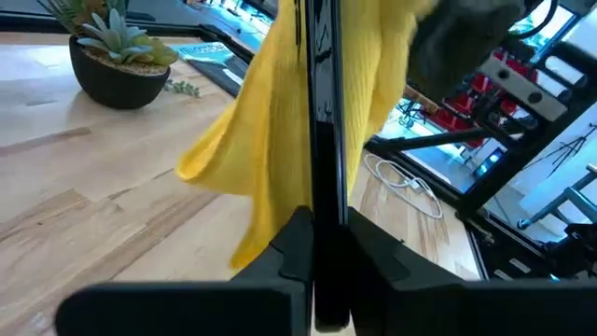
The image puts pixel [169, 91] at a depth of 47.2 centimetres.
The distance between the lens and the thin black phone seen at [318, 140] is 9.1 centimetres.
Of the two, pixel [157, 258] and pixel [444, 181], the one nearest the camera is pixel [157, 258].
